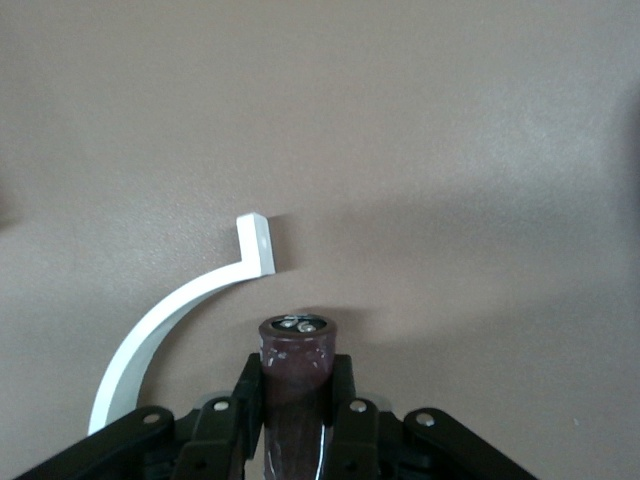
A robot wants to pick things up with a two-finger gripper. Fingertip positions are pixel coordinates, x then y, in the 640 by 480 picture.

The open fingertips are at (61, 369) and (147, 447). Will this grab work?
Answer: No

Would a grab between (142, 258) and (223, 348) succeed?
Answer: Yes

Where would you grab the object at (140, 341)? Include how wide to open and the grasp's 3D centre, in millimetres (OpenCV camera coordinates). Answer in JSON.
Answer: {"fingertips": [[155, 282], [203, 330]], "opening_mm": 31, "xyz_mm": [-64, 28, 171]}

